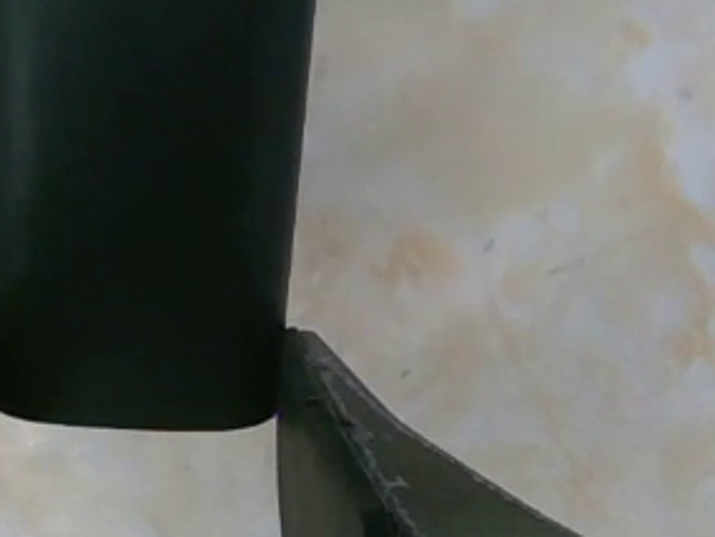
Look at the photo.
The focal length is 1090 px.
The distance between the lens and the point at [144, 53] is 123mm.
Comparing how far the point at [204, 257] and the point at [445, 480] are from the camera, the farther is the point at [204, 257].
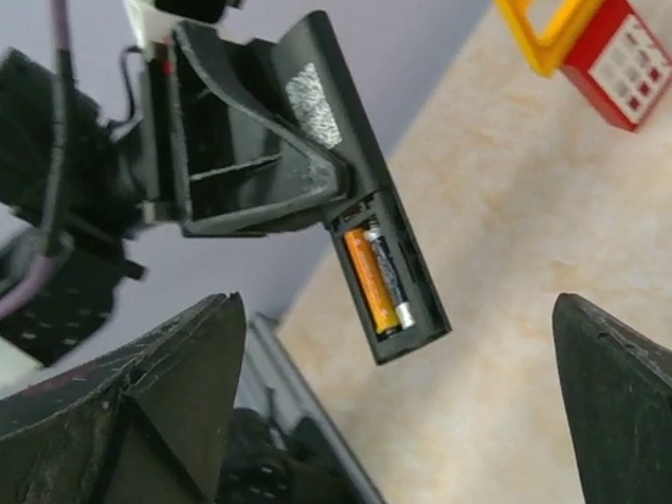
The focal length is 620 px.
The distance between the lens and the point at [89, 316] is 378mm.
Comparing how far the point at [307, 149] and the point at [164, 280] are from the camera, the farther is the point at [164, 280].
